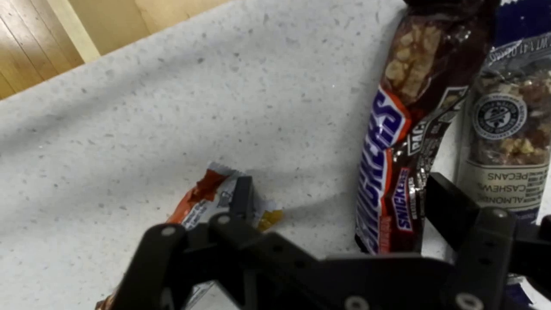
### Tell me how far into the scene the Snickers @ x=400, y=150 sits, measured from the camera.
12.7 cm

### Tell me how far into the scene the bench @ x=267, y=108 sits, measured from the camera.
14.9 cm

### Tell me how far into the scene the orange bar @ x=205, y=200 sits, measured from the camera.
16.1 cm

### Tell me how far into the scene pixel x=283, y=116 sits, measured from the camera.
15.1 cm

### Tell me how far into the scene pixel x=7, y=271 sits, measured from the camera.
20.1 cm

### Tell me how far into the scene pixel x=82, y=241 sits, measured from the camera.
18.8 cm

